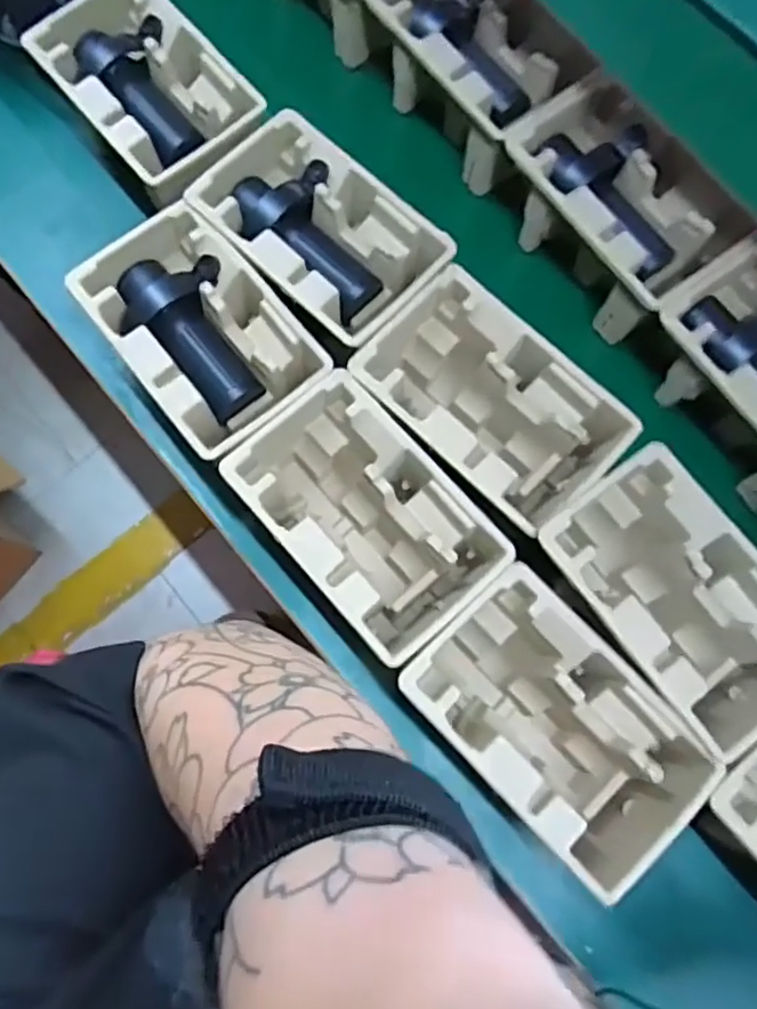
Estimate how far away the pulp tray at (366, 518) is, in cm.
60.1
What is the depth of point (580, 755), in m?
0.507
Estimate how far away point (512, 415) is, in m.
0.584
